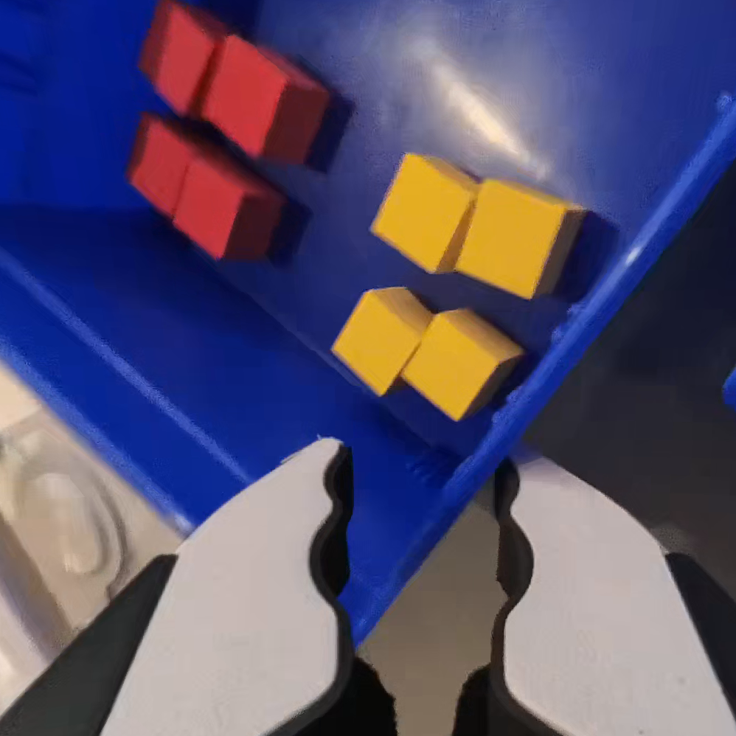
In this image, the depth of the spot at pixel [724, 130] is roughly 9.0 cm.
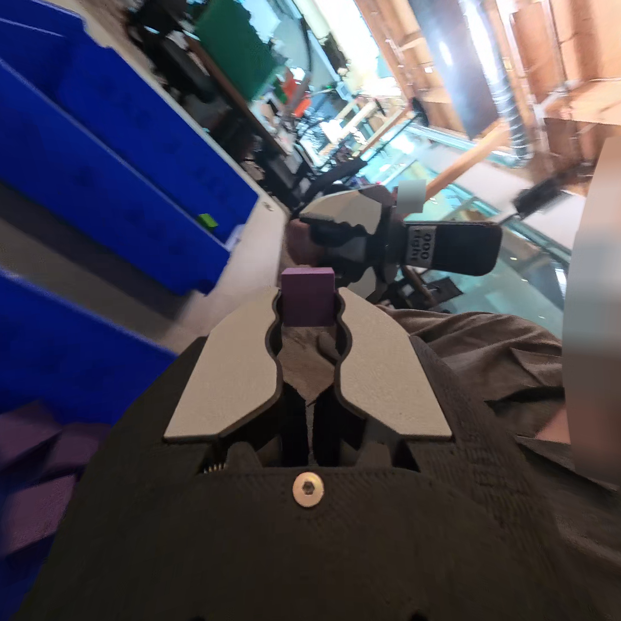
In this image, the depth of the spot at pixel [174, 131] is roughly 37.9 cm.
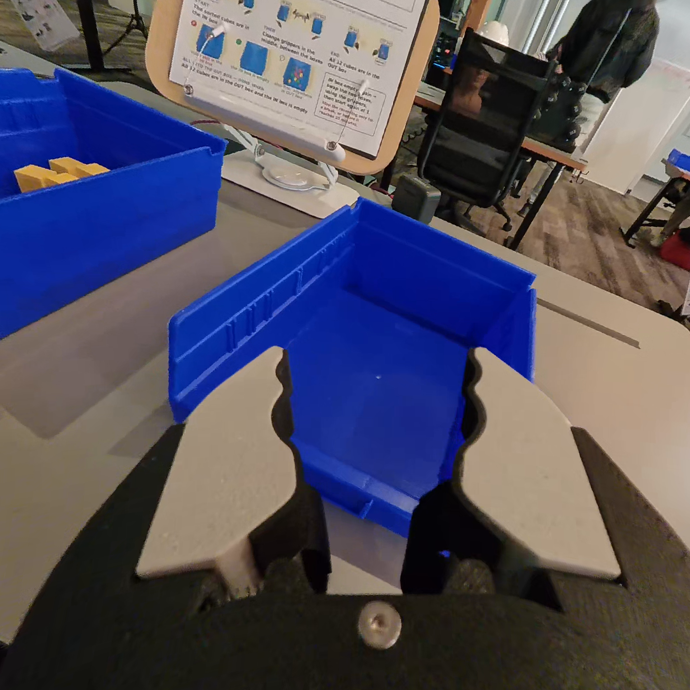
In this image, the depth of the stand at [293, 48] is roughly 50.5 cm.
